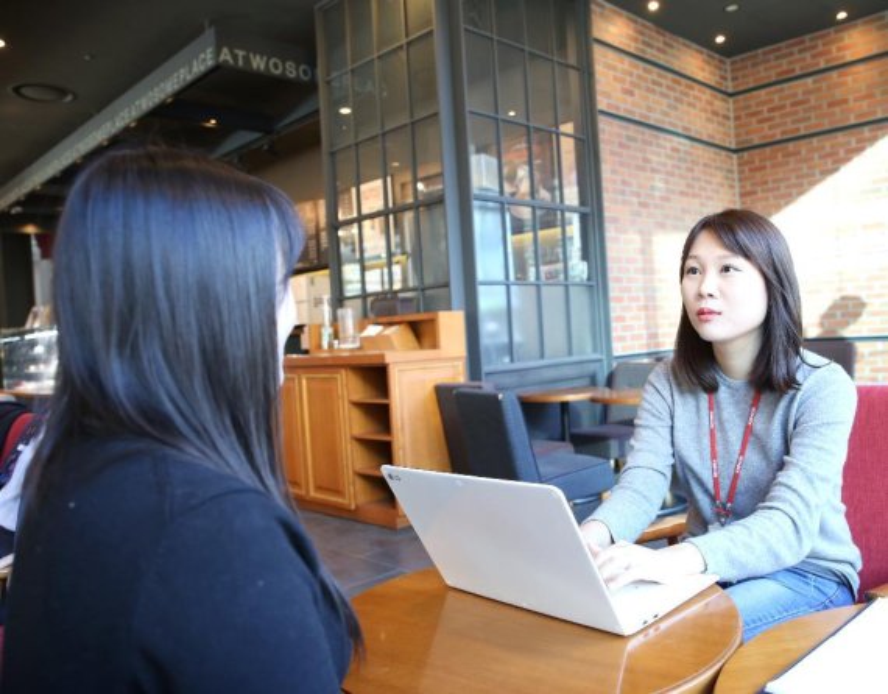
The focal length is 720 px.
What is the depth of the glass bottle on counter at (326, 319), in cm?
500.4
